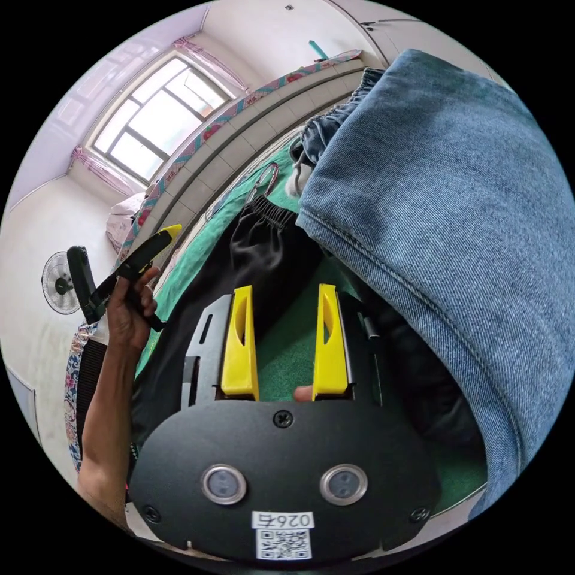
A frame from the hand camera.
Say whether pixel (280,375) sits closer to the lens than pixel (360,233) does.
=> nope
What is the depth value of pixel (411,385), in metres?
=> That's 0.083 m.
Pixel (425,362) is how far from the camera, in metres?
=> About 0.081 m from the camera.
How long would a straight line from pixel (411,385) to pixel (360,233) be, in metres?
=> Just about 0.105 m.
